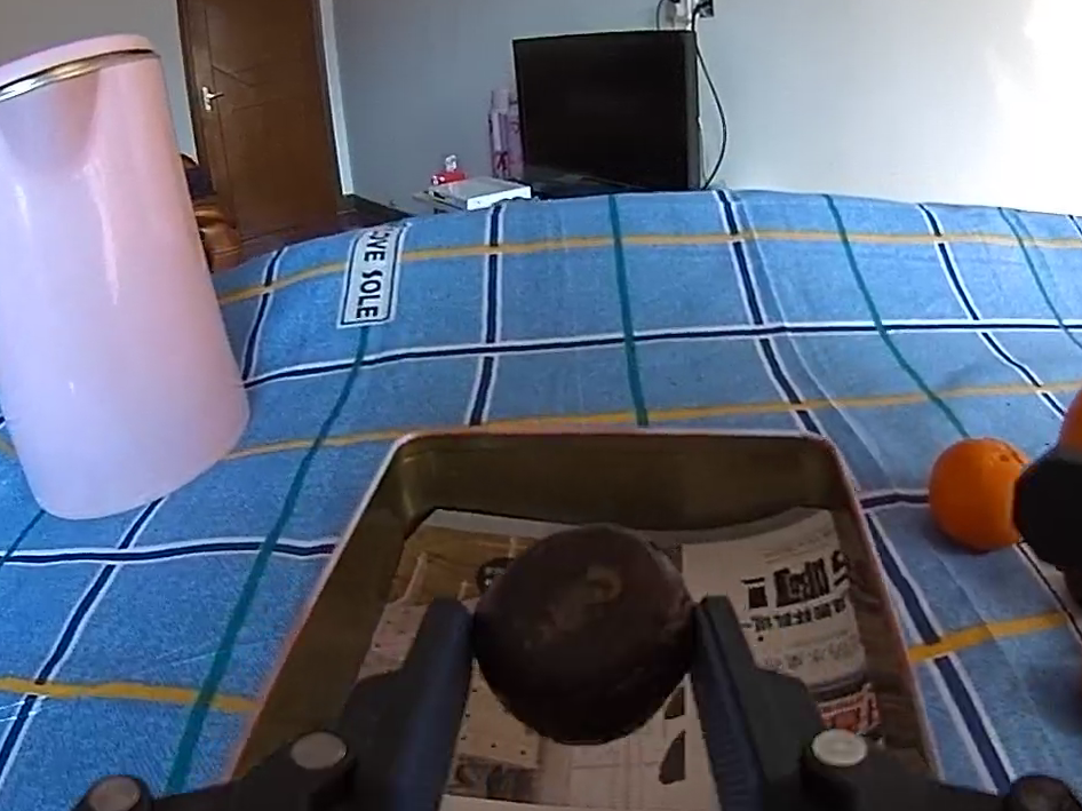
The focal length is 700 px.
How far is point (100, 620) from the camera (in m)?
0.219
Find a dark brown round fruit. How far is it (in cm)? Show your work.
Position in the image: (582, 636)
Edges: (510, 710), (664, 556)
Apparent size = sqrt((664 - 510)^2 + (710 - 556)^2) = 218 px
Physical size ≈ 3.6 cm
Depth = focal length * physical size / apparent size = 700 * 3.6 / 218 = 11.6 cm
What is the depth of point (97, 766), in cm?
16.1
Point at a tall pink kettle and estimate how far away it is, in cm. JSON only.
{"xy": [93, 300], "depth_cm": 24.6}
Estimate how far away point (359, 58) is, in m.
3.399
